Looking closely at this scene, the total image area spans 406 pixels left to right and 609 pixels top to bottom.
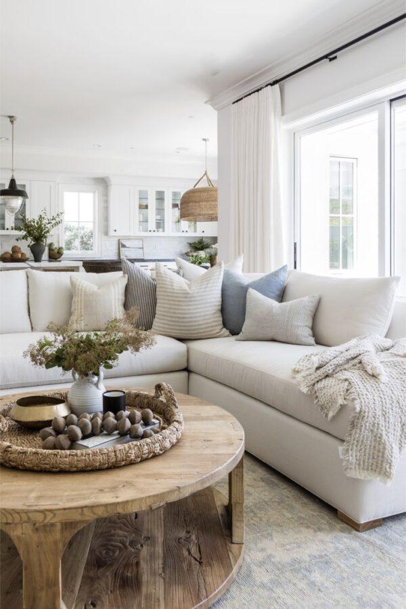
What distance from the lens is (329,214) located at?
4.59 metres

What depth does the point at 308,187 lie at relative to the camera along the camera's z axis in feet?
15.6

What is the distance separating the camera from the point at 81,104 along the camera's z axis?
5773 millimetres

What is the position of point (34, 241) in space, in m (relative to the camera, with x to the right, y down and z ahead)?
(-2.00, -0.75, 6.02)

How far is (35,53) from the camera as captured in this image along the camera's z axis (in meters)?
4.37

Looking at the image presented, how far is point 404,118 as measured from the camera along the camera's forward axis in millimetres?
3662

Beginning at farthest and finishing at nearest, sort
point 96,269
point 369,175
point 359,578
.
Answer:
point 96,269
point 369,175
point 359,578

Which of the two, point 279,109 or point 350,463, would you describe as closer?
point 350,463

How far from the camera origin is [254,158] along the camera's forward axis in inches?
195

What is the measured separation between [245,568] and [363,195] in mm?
3308

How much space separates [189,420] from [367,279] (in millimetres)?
1517

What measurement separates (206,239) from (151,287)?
20.1ft

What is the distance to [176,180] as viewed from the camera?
357 inches

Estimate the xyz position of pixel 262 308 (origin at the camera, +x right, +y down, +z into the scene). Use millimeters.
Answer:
(365, 23, 3102)

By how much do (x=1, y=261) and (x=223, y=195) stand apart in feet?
8.92

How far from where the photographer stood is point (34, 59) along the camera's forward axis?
14.7 ft

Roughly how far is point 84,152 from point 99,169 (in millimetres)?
348

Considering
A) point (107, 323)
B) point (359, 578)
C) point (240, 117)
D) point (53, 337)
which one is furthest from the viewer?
point (240, 117)

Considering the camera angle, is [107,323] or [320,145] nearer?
[107,323]

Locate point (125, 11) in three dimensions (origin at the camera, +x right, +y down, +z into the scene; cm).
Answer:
(-55, -207, 360)

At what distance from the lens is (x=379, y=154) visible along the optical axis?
3.80 metres

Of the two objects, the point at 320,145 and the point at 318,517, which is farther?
the point at 320,145

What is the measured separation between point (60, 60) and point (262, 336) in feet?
10.5
